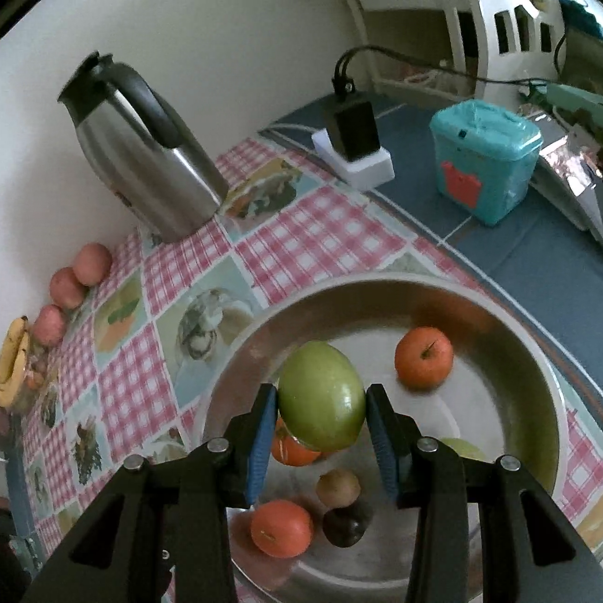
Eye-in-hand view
Out of the green apple located at 321,388 and the metal plate, which one is the farther away? Reply in plain English. The metal plate lies farther out.
dist the green apple located at 321,388 to the small dark round fruit located at 344,526? Reply in plain English. Somewhere around 9.5 cm.
Which of the two, the steel kettle or the small dark round fruit located at 344,526, is further from the camera? Reply in plain English. The steel kettle, I'd say.
i wonder if the green apple located at 321,388 is wider than 5 cm
(yes/no) no
